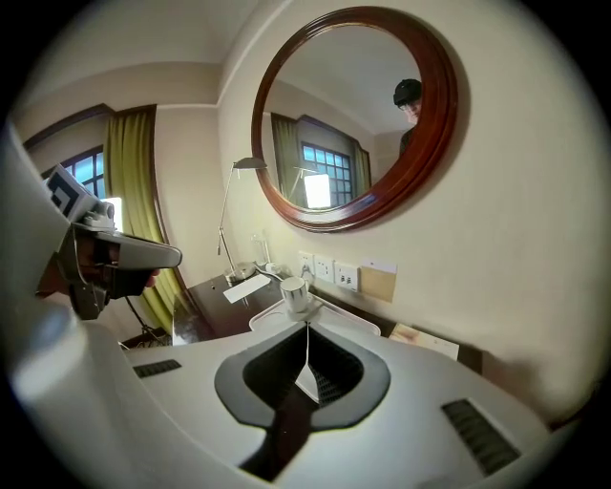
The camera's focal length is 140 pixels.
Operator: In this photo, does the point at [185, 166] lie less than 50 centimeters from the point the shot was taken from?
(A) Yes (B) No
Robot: (B) No
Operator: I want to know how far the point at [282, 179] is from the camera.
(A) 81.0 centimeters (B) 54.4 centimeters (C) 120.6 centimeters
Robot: (B) 54.4 centimeters
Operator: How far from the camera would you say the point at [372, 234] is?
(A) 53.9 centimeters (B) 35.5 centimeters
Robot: (B) 35.5 centimeters
